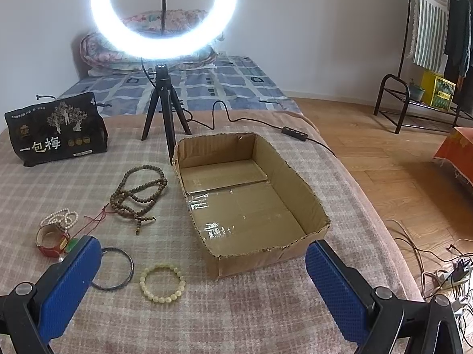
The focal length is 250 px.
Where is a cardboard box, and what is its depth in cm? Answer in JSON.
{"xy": [256, 214], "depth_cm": 37.8}
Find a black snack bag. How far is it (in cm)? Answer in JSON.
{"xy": [59, 129], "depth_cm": 48.5}
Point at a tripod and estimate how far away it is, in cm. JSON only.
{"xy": [164, 93], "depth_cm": 48.0}
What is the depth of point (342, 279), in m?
0.072
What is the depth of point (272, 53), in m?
1.627
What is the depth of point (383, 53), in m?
1.519
